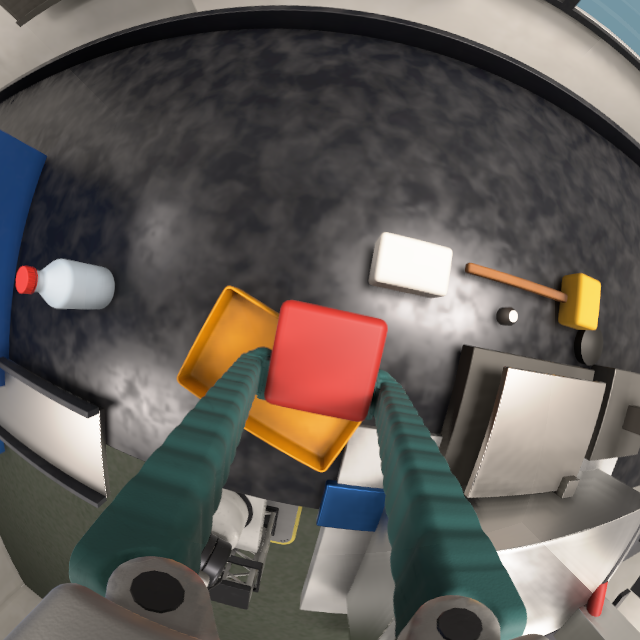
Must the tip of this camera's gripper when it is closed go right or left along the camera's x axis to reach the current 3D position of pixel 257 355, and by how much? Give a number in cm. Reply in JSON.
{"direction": "left", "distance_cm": 5.8}

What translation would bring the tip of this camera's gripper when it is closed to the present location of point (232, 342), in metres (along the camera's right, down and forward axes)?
(-0.112, -0.034, 0.078)

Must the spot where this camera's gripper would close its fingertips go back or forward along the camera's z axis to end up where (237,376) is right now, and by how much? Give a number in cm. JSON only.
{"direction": "back", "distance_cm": 10.2}

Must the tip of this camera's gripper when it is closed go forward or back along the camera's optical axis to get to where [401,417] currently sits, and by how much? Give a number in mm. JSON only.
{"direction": "back", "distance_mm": 124}

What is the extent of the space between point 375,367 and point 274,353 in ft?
0.270

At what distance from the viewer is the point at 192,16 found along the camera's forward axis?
31.8 centimetres

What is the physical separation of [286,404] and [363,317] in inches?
3.74

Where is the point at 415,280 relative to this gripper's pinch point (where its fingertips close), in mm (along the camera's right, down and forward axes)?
(109, -108, 27)

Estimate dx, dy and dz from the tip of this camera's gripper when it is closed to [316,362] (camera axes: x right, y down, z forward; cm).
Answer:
(-0.2, -2.9, -6.0)

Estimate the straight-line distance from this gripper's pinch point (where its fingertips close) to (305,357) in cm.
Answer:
6.9

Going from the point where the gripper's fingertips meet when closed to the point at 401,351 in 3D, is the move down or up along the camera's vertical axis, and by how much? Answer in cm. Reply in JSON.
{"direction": "up", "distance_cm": 2.3}

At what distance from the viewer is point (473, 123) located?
366 mm

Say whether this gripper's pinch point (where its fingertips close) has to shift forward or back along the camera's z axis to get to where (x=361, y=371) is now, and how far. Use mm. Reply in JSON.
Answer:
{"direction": "back", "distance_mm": 60}

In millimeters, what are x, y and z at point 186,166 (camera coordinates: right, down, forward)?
(-198, -228, 374)

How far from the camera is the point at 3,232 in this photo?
1.070ft

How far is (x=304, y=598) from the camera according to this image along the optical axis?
1.230 feet

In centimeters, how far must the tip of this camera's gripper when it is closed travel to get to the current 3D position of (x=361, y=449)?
14.1

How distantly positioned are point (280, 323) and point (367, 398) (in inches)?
3.69

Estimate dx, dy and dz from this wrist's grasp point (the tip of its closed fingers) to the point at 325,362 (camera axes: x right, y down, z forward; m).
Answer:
(0.006, -0.029, -0.060)

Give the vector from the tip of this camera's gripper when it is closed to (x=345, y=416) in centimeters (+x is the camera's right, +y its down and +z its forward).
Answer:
(2.2, 1.7, -5.8)
